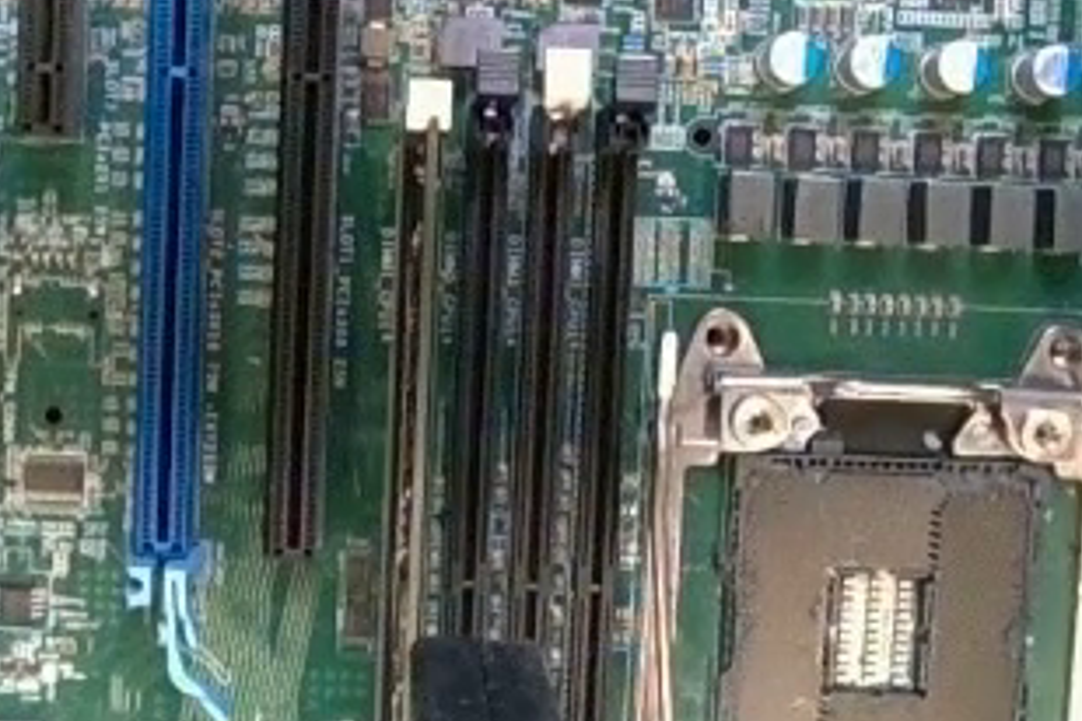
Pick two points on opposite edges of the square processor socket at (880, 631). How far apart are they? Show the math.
Real size ≈ 4.9 cm
Edge pixels: (730, 621), (1023, 642)
Size in the image = √((1023 − 730)² + (642 − 621)²) = 294 px
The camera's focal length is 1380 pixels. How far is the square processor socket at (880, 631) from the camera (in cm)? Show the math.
Depth = focal length × real size / size in the image = 1380 × 4.9 / 294 = 23.0 cm
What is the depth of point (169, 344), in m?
0.215
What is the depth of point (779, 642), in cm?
22.4
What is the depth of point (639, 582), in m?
0.223
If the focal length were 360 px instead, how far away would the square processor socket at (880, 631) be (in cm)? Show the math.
Depth = focal length × real size / size in the image = 360 × 4.9 / 294 = 6.0 cm
